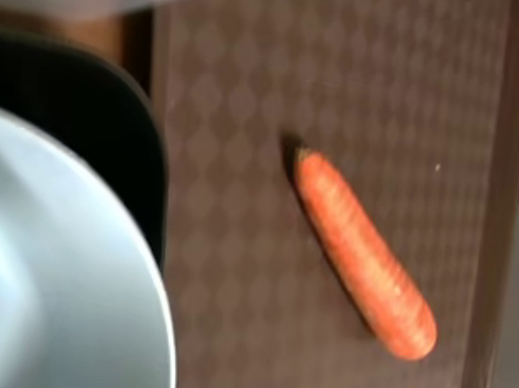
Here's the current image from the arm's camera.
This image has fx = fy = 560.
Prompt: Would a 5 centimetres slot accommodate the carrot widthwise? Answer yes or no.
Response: Yes

